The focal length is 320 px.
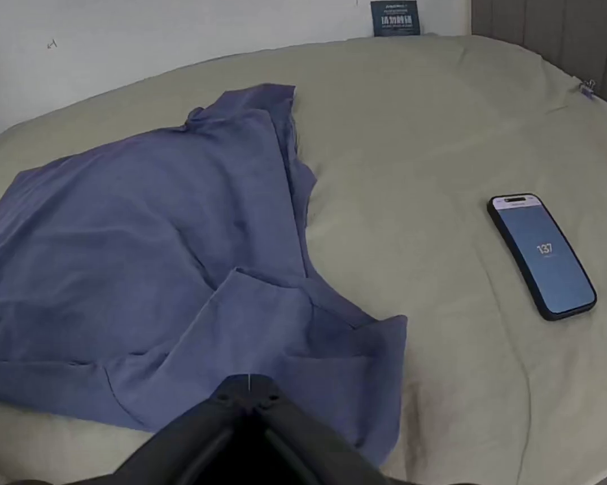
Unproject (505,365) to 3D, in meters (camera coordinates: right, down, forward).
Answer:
(0.158, 0.093, 0.206)

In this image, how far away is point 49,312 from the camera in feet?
0.802

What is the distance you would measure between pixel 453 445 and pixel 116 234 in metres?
0.371

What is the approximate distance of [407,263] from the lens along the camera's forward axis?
280 millimetres

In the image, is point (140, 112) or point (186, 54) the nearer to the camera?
point (140, 112)

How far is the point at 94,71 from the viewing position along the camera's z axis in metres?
0.934

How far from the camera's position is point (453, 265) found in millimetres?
274

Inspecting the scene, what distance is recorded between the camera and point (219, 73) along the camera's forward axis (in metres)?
0.785

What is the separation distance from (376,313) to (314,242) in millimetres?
92

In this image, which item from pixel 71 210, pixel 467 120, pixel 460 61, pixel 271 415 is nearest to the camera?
pixel 271 415

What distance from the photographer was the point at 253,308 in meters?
0.231

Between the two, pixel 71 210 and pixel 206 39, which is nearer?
pixel 71 210

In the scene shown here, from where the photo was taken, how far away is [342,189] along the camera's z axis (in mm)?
355

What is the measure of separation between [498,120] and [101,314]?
587mm

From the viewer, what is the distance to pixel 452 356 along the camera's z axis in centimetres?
21.9

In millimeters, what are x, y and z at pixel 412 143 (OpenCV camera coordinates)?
(149, -131, 407)

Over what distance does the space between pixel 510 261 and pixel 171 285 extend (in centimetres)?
31.7

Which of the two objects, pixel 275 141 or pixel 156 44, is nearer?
pixel 275 141

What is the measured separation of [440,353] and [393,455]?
3.24 inches

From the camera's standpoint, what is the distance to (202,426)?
2.91 inches

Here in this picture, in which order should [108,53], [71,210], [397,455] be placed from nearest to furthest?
[397,455]
[71,210]
[108,53]

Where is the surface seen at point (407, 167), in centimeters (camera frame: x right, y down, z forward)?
(12.8, -8.9, 37.3)

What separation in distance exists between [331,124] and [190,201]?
0.245m
